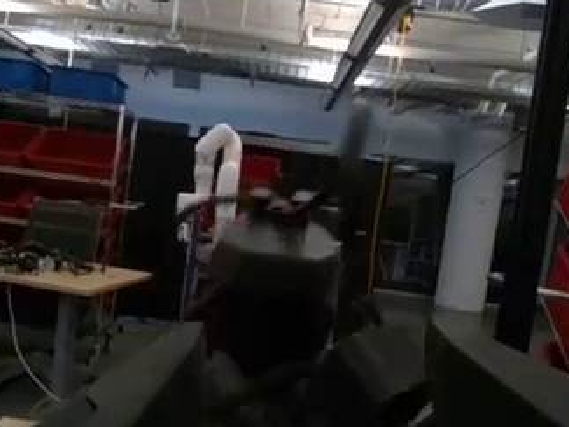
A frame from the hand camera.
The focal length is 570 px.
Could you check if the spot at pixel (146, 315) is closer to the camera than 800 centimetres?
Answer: yep
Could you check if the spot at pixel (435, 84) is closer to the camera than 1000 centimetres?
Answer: yep
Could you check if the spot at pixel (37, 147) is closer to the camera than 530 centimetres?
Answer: yep
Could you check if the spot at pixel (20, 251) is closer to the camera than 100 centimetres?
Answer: nope
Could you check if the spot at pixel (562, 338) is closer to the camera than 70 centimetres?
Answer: nope
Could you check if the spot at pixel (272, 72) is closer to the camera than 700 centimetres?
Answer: yep
